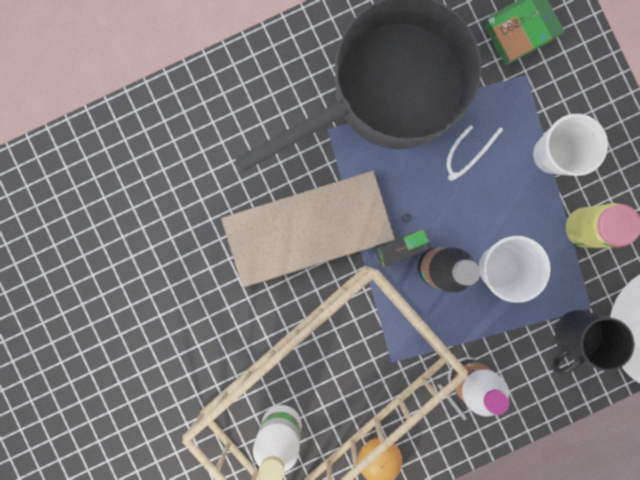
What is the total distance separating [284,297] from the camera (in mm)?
1119

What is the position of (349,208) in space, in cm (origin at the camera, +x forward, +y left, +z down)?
(108.6, -4.3, -4.6)

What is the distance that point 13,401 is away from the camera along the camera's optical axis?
1.12 m

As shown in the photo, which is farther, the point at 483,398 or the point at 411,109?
the point at 411,109

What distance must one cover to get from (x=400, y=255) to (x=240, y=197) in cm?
26.3

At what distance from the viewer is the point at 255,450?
97.1 centimetres

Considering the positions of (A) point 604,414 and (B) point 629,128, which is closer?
(B) point 629,128

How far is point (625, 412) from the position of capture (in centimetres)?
161.6

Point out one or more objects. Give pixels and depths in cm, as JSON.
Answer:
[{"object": "box", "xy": [522, 28], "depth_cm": 109.4}, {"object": "bottle", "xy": [277, 442], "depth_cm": 95.0}]

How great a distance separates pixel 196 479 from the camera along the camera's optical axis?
44.00 inches

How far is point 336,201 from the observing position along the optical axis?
1086mm

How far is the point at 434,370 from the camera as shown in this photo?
1.11 metres

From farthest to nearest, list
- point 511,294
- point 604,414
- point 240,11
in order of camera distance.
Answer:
1. point 240,11
2. point 604,414
3. point 511,294

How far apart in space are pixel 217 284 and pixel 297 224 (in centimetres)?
15.6

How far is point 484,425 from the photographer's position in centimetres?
111.8

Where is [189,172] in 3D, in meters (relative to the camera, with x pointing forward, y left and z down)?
(1.121, 0.198, -0.103)

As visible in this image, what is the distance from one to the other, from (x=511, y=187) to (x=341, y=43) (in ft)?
1.12

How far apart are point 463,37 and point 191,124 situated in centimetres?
42.0
